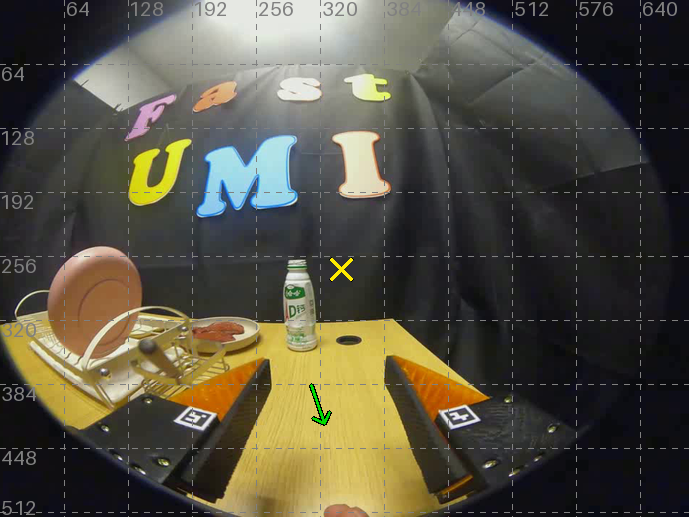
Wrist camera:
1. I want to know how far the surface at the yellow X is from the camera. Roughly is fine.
The estimated depth of the surface at the yellow X from the camera is 28 in.
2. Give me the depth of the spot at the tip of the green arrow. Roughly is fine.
The spot at the tip of the green arrow has a depth from the camera of 7 in.
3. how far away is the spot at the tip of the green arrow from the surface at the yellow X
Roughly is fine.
The surface at the yellow X and the spot at the tip of the green arrow are 21 in apart.
